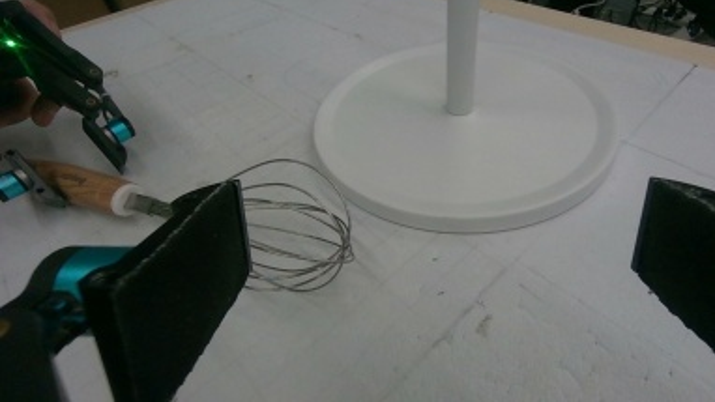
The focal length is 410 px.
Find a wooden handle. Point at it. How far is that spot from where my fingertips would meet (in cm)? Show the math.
Where the fingertips would meet: at (428, 200), depth ≈ 11.2 cm
Wooden handle: at (92, 189), depth ≈ 24.5 cm
Ahead = object depth − fingertip depth = 24.5 − 11.2 = 13.3 cm
Right of the fingertips ≈ -19.3 cm
Down from the fingertips ≈ 0.1 cm
Straight-line distance = √(ahead² + right² + down²) = √(13.3² + (-19.3)² + 0.1²) = 23.4 cm
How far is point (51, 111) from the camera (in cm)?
29.6
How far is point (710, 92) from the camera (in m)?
0.295
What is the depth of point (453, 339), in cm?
17.8
